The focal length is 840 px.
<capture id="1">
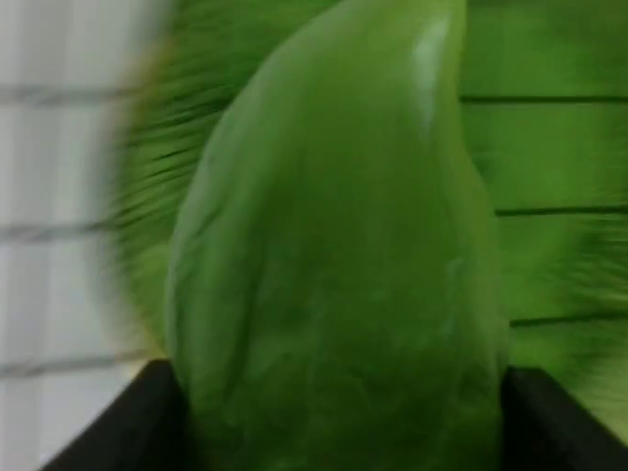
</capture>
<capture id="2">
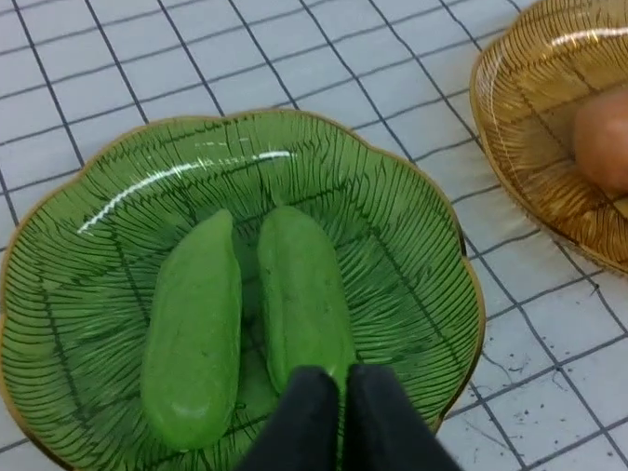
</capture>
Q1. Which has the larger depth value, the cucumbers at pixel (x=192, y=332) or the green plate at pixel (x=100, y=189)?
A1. The green plate.

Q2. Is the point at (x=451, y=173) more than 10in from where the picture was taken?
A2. Yes.

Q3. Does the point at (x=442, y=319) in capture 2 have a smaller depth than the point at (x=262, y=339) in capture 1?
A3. No.

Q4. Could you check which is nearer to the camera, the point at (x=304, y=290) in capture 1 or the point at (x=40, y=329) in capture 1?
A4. The point at (x=304, y=290) in capture 1.

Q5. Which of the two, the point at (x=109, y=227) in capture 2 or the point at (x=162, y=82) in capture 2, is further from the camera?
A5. The point at (x=162, y=82) in capture 2.

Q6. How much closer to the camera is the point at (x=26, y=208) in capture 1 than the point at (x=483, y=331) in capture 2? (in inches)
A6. 6.6in.

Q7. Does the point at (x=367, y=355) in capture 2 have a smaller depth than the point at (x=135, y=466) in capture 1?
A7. No.

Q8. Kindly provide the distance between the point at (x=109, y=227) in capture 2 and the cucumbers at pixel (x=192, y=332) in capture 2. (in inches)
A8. About 4.2in.

